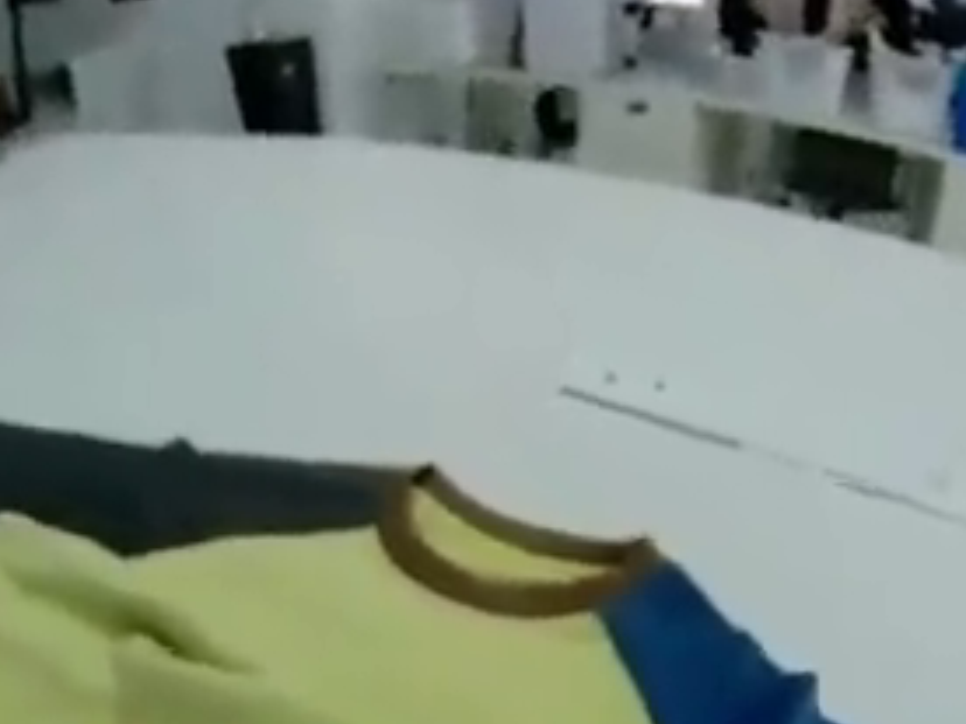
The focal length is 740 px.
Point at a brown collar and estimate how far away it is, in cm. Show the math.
Position in the image: (631, 557)
Opposite edges: (384, 515), (620, 594)
Size in pixels = sqrt((620 - 384)^2 + (594 - 515)^2) = 249 px
Real size ≈ 11.9 cm
Depth = focal length * real size / size in pixels = 740 * 11.9 / 249 = 35.4 cm
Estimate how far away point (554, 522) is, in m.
0.362
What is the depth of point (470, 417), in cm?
44.8
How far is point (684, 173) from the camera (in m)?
2.115
